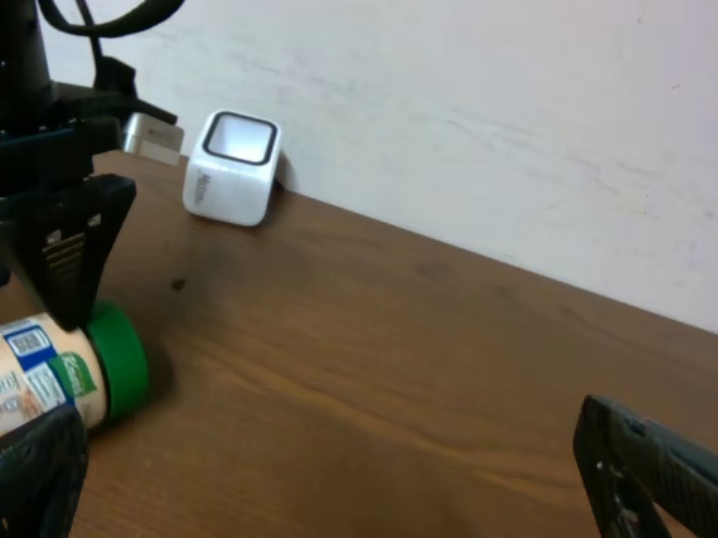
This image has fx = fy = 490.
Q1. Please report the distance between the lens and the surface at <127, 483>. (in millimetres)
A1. 243 millimetres

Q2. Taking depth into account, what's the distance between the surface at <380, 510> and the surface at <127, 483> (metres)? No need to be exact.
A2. 0.14 metres

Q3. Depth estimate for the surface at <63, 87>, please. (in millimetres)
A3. 229 millimetres

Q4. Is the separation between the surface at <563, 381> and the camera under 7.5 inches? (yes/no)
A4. no

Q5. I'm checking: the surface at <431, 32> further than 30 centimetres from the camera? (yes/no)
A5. yes

